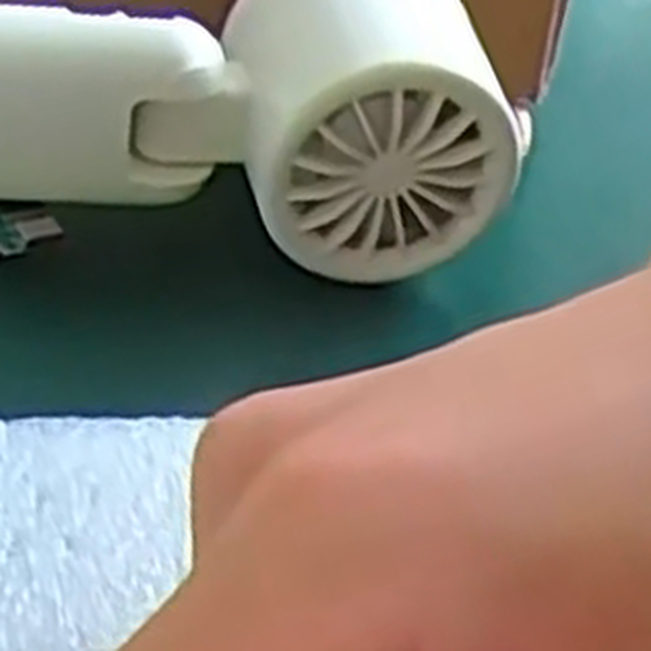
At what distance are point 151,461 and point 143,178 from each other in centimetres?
7.6

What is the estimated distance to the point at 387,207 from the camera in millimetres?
315

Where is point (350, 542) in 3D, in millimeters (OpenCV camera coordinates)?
(2, 21, 144)

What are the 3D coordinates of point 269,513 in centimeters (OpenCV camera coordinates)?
(-0.5, 1.8, 14.7)

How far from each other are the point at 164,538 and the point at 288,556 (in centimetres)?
10.3

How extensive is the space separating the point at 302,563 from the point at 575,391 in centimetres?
3.8

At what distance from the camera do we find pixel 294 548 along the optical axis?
14.5cm

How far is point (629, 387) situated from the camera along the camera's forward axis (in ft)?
0.544

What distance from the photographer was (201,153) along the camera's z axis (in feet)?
1.030

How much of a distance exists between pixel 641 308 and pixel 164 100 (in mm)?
142

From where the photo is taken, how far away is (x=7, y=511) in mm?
247

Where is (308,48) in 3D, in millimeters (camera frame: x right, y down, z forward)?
(-3, -57, 310)

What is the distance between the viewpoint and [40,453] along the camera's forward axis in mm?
257

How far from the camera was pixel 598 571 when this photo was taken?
0.148 metres

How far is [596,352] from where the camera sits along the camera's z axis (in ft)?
0.560

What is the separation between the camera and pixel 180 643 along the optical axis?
5.71 inches
